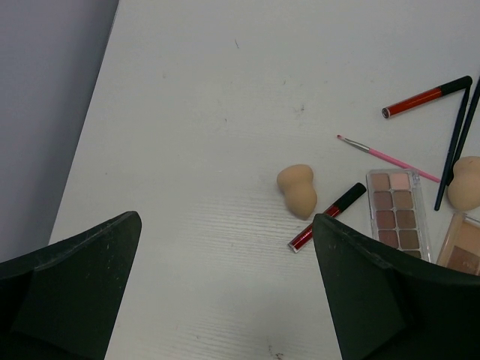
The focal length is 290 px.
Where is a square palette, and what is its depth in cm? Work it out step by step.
Pixel: (397, 211)
Opposite edges: (371, 220), (424, 212)
Span in the image = √((424 − 371)² + (220 − 212)²) = 54 px
Physical span ≈ 5.5 cm
Distance from the camera = focal length × physical span ÷ span in the image = 290 × 5.5 ÷ 54 = 29.5 cm
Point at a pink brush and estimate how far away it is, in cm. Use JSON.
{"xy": [361, 146], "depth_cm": 33.5}
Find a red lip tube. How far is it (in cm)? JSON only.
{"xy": [357, 190], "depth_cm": 31.4}
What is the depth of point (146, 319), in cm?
31.5
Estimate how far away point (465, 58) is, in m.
0.349
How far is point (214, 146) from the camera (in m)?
0.361
